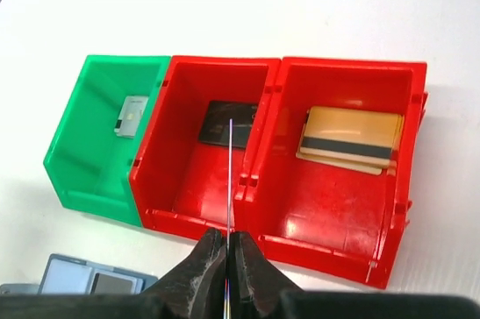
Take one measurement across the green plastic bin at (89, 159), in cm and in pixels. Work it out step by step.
Real size ~ 18.0 cm
Opposite edges: (89, 212), (116, 56)
Size in pixels = sqrt((116 - 89)**2 + (212 - 56)**2) = 158 px
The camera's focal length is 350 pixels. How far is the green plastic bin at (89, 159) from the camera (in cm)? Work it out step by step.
Depth = focal length * real size / size in pixels = 350 * 18.0 / 158 = 39.9 cm
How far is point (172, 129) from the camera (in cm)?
36.4
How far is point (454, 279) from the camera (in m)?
0.287
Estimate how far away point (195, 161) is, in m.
0.402
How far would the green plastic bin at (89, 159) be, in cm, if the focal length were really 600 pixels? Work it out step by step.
Depth = focal length * real size / size in pixels = 600 * 18.0 / 158 = 68.4 cm
